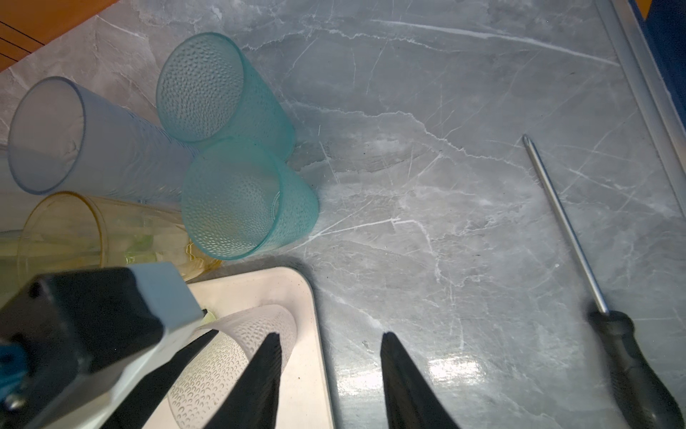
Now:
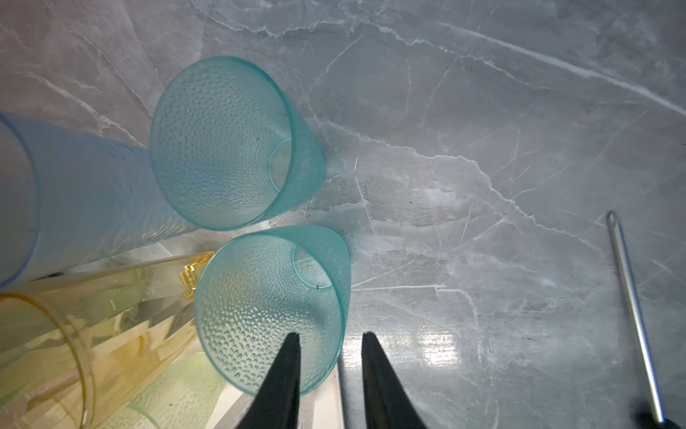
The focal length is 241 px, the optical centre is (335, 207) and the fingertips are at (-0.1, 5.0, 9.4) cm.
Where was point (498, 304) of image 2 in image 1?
[446, 227]
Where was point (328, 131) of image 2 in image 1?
[297, 109]
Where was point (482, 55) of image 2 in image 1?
[405, 36]
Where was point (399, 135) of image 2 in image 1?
[350, 103]
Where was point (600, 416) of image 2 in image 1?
[555, 321]
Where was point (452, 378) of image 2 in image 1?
[416, 303]
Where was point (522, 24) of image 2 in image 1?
[432, 10]
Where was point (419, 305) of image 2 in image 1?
[380, 239]
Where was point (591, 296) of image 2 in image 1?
[524, 208]
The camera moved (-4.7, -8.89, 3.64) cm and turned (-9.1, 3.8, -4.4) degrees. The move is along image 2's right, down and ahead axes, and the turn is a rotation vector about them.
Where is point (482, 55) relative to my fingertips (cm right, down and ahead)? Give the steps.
In image 1: (405, 36)
Lens distortion: small, but non-square pixels can throw off triangulation
Depth by eye ≈ 19.8 cm
Right of the camera ≈ 12.2 cm
Down from the camera ≈ -11.7 cm
From the fingertips = (right, down, depth) - fingertips = (12.2, -11.7, 19.8) - (-0.1, 5.0, 9.4) = (12.3, -16.7, 10.4) cm
If I closed now, would that point be between the fingertips? no
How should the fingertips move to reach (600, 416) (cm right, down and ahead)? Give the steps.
In image 1: (555, 321)
Lens distortion: small
Without the rotation = (555, 321) rotated by (9.1, -3.8, 4.4) degrees = (509, 286)
Shift in y = 286 - 416 = -130 px
Pixels from centre = 286 - 207 = 79 px
Depth = (focal length × move down - pixels from centre × move ahead) / shift = (241 × (-8.89) - 79 × 3.64) / (-130) = (-2142.49 - 287.56) / (-130) = -2430.05 / (-130) = 18.7 cm
Right of the camera ≈ 20.6 cm
Down from the camera ≈ 15.2 cm
From the fingertips = (right, down, depth) - fingertips = (20.6, 15.2, 18.7) - (-0.1, 5.0, 9.4) = (20.7, 10.2, 9.3) cm
If I closed now, would that point be between the fingertips? no
